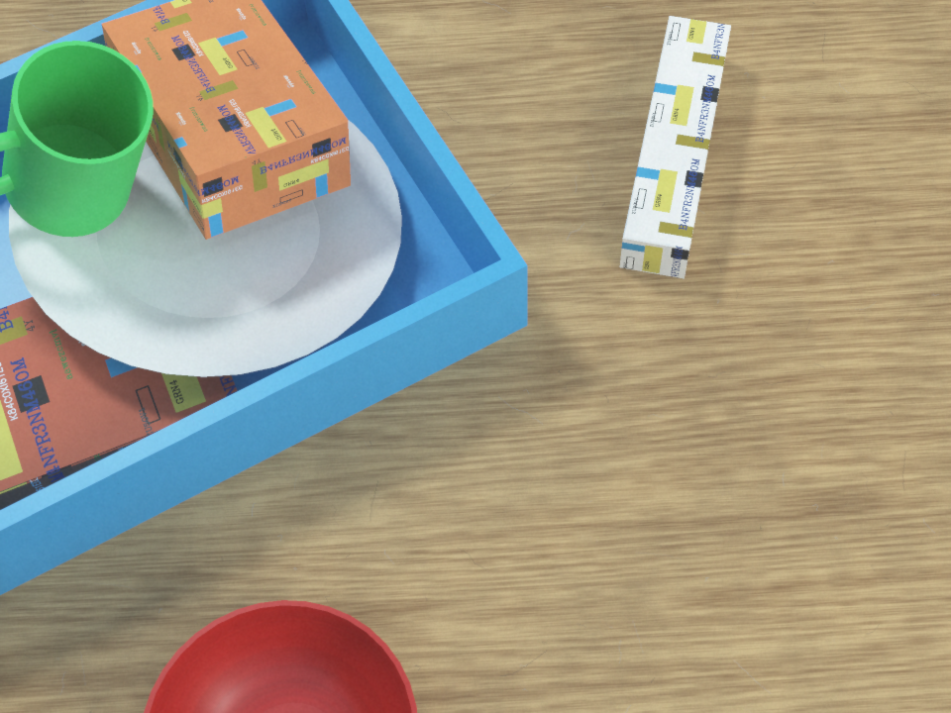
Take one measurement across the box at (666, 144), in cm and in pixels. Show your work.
Physical size: about 4.2 cm
Opposite edges: (643, 140), (707, 152)
Size in pixels = sqrt((707 - 643)^2 + (152 - 140)^2) = 65 px
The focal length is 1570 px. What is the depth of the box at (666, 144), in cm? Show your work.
Depth = focal length * physical size / size in pixels = 1570 * 4.2 / 65 = 101.4 cm
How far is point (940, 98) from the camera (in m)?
1.064
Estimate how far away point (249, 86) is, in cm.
96.2
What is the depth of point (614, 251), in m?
1.017
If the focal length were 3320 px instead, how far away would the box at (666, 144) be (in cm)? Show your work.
Depth = focal length * physical size / size in pixels = 3320 * 4.2 / 65 = 214.5 cm
